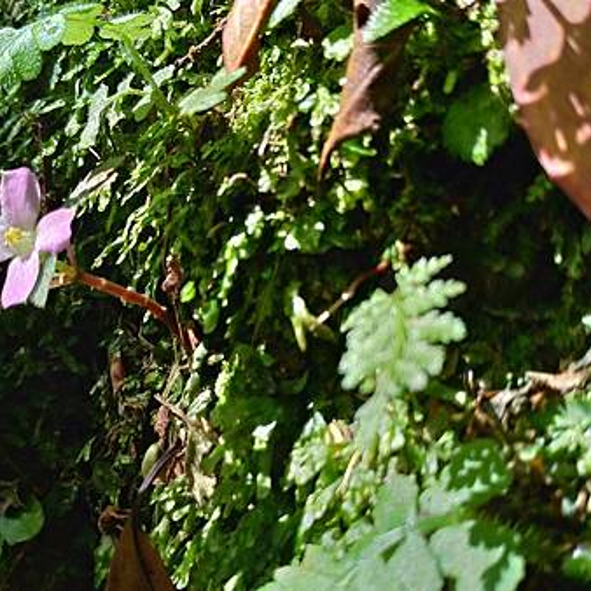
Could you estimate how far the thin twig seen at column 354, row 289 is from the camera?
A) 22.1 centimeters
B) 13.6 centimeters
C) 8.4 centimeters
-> A
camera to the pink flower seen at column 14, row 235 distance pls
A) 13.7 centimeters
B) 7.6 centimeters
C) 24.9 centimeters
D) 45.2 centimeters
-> C
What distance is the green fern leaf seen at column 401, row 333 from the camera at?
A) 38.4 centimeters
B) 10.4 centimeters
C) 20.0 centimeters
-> C
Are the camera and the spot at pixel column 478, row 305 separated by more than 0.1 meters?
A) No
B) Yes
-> B
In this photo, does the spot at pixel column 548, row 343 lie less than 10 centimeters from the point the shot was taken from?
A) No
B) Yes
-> A
